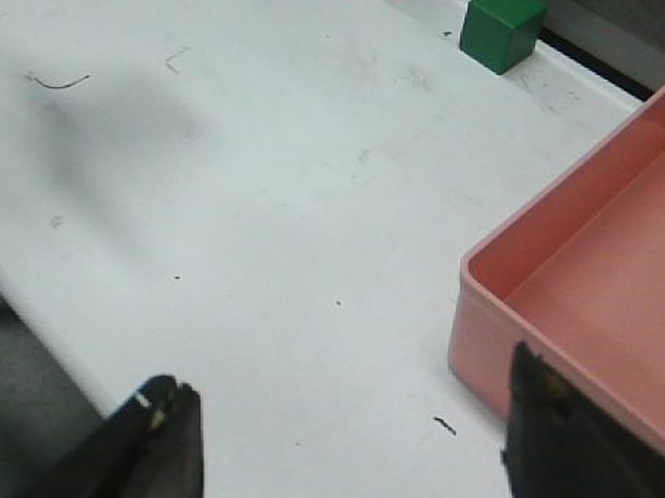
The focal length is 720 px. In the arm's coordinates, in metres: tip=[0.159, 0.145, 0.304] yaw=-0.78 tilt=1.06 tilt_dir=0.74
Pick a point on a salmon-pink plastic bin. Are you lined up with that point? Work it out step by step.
Salmon-pink plastic bin: at (653, 271)
Spot straight below the gripper: below the picture
Error right in the picture: about 0.236 m
Error up in the picture: about 0.246 m
Picture right, in the arm's axes = (cos(yaw), sin(yaw)) = (cos(-0.78), sin(-0.78)) = (0.711, -0.703)
Picture up, in the arm's axes = (-sin(yaw), cos(yaw)) = (0.703, 0.711)
Move = error right * picture right + error up * picture up = 0.236 * (0.711, -0.703) + 0.246 * (0.703, 0.711) = (0.341, 0.009) m
Goal = tip + move = (0.159, 0.145) + (0.341, 0.009) = (0.500, 0.154) m
Length of the move = sqrt(0.341^2 + 0.009^2) = 0.341 m
Lined up (within 0.02 m)? 0.341 >= 0.02, so no
